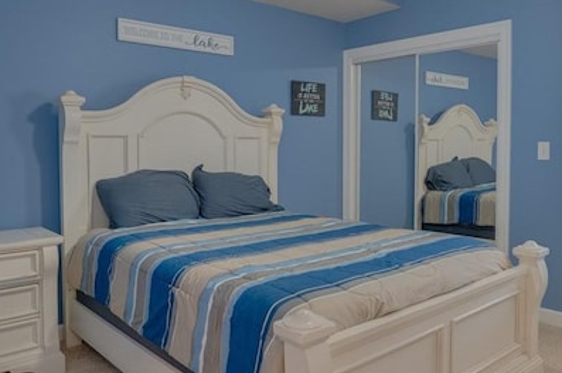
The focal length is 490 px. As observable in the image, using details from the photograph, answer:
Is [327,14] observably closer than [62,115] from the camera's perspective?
No

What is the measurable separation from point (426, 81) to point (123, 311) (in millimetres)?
2814

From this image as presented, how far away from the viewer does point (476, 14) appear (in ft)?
11.1

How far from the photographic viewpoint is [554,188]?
305 centimetres

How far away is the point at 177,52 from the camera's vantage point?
11.4 feet

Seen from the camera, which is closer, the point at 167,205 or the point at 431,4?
the point at 167,205

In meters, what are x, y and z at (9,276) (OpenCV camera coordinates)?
(-1.29, 0.42, 2.46)

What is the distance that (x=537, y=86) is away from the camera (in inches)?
121

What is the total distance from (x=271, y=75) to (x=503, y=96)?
1.80 meters

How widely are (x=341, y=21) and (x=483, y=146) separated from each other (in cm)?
180

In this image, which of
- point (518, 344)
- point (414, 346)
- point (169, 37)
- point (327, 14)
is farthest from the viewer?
point (327, 14)

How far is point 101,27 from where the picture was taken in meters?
3.13

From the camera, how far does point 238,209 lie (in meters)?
3.27

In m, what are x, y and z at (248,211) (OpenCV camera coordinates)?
(-0.21, 0.16, 3.31)

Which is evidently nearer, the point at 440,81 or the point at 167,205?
the point at 167,205

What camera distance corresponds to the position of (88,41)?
10.1ft

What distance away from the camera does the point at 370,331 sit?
1566mm

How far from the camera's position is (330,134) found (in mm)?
4374

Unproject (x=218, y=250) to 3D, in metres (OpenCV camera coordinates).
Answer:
(-0.27, 0.29, 2.22)

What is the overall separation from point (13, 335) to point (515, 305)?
7.96 feet

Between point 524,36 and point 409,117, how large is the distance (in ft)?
3.64

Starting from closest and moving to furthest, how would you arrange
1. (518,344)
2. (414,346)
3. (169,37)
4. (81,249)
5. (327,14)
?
(414,346), (518,344), (81,249), (169,37), (327,14)

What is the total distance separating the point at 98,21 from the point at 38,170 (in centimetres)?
99
